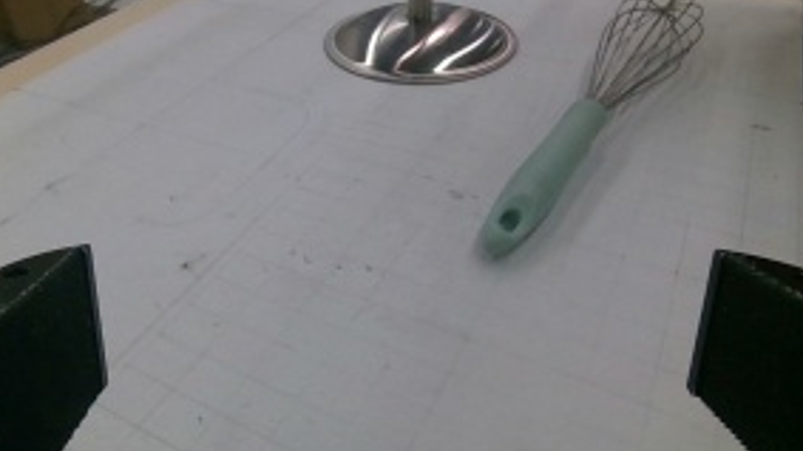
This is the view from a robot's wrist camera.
<question>Is the pale green handle narrow enough to grasp if the fingers open to 0.011 metres? Write 1 for yes and 0 for no.</question>
<answer>0</answer>
<question>With the pale green handle as the reference, is the whisk down or up on screen?</question>
<answer>up</answer>
<question>Tell me: right or left, which way does the pale green handle have to move to be centred across the width of the photo?</question>
<answer>left</answer>
<question>The pale green handle is staying where it is; to get the whisk there, must it go farther from the camera or closer to it?</question>
<answer>closer</answer>
<question>Move the whisk, not the camera: which way, horizontally, gets it centred in the image?</question>
<answer>left</answer>
